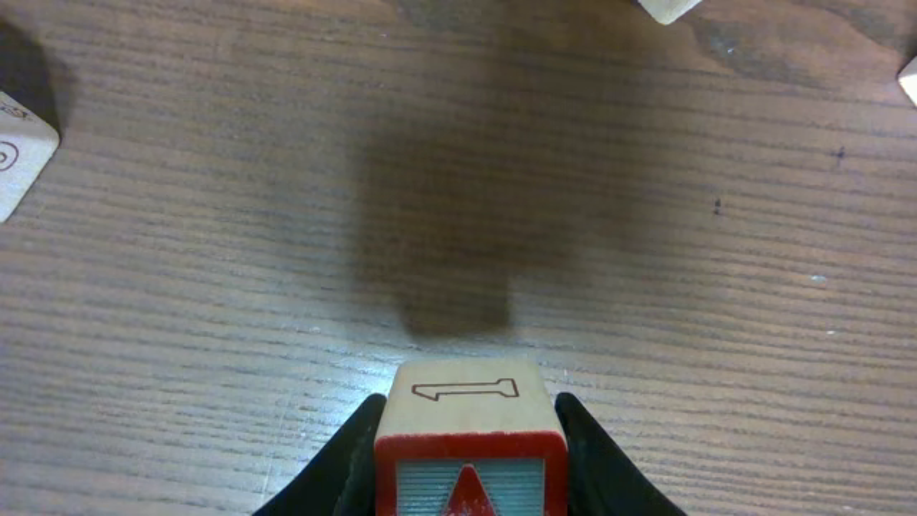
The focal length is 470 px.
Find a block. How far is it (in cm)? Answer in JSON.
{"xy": [469, 450], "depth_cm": 7.0}
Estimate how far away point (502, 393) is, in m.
0.08
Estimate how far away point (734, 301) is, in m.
0.14
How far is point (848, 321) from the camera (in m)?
0.14
